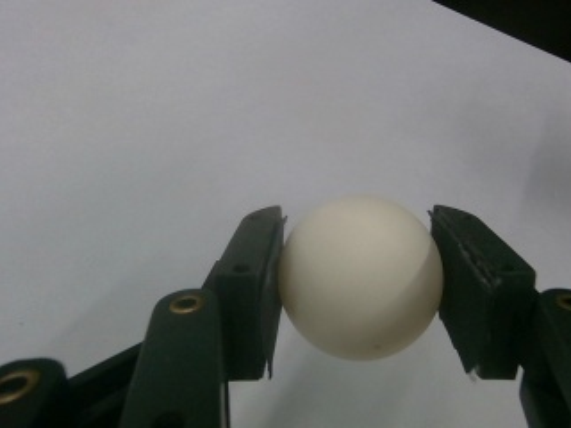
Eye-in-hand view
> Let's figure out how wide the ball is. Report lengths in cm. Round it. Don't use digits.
three centimetres
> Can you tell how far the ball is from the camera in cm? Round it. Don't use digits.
seven centimetres
